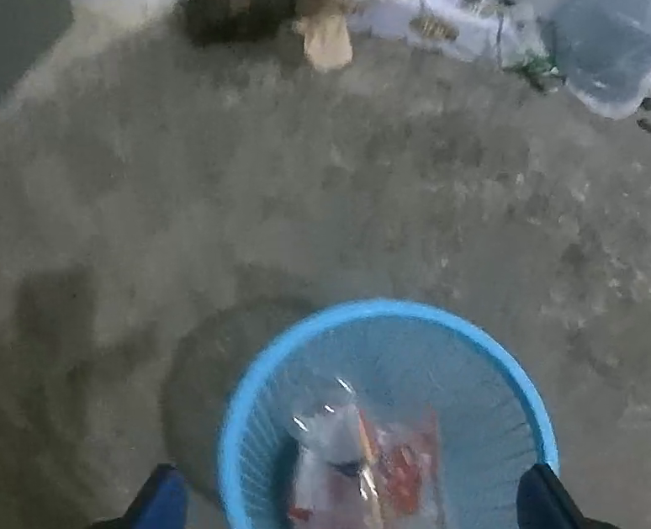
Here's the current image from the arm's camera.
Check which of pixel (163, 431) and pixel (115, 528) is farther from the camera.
Pixel (163, 431) is the farther one.
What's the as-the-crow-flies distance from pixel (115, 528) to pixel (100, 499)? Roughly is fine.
roughly 0.52 m
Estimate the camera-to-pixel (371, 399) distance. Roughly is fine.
0.45 m from the camera.
